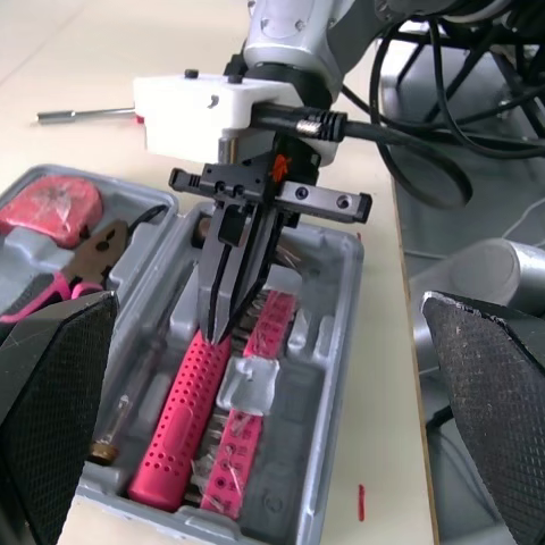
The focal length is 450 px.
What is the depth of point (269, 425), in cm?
21.2
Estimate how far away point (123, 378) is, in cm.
21.6
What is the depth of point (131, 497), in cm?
18.1
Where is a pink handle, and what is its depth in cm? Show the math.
Pixel: (179, 419)
Endpoints: (152, 505), (207, 340)
Apparent size = sqrt((207 - 152)**2 + (505 - 340)**2) = 174 px
Physical size ~ 7.8 cm
Distance from the camera = focal length * physical size / apparent size = 450 * 7.8 / 174 = 20.2 cm
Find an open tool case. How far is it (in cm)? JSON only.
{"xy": [327, 341], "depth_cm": 23.1}
